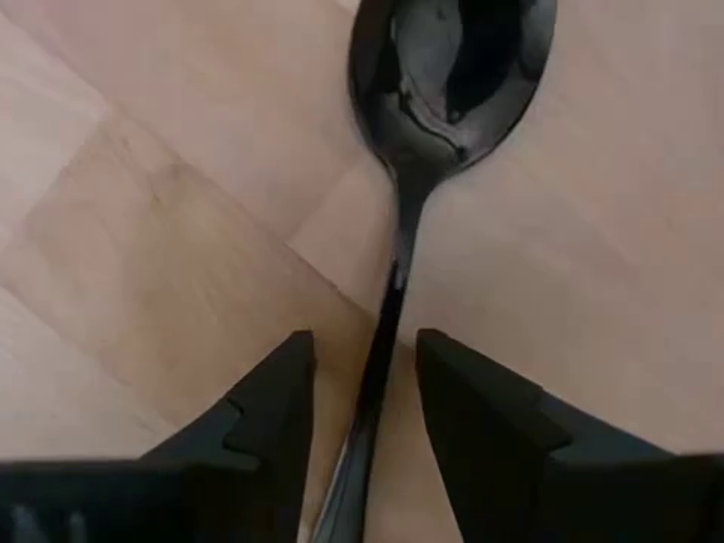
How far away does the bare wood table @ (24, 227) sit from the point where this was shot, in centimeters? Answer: Approximately 10.1 centimeters.
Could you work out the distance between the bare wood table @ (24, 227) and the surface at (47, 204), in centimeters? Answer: Approximately 0.7 centimeters.
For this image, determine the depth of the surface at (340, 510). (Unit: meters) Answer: Approximately 0.111 meters.
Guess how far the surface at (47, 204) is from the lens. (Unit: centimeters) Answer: Approximately 10.1 centimeters.
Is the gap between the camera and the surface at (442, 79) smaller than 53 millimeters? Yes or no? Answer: No.
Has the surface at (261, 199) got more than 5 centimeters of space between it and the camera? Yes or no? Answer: Yes.
